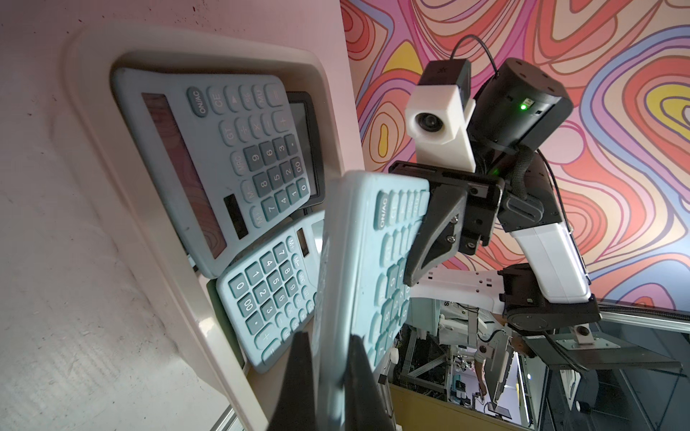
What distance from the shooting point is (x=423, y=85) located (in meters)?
0.18

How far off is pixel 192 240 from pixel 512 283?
1.689ft

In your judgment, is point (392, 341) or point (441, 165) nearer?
point (392, 341)

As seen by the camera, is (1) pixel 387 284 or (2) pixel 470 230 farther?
(2) pixel 470 230

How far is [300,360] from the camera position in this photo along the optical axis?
0.252ft

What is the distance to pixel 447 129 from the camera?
0.592 feet

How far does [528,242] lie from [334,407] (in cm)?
31.2

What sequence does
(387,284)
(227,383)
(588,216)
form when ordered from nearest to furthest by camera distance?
(387,284)
(227,383)
(588,216)

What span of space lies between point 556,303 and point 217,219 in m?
0.48

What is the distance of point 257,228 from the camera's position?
0.658ft

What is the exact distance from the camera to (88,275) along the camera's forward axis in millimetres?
203

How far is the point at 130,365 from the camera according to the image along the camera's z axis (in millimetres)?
228

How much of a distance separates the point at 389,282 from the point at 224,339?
11.2 centimetres

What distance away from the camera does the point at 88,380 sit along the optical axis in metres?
0.20

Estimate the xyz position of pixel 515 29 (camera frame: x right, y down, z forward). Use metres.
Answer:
(0.372, -0.375, 0.529)

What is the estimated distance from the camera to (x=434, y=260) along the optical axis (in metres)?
0.19

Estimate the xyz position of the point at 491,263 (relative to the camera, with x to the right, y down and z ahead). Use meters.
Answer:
(0.454, 0.152, 0.759)

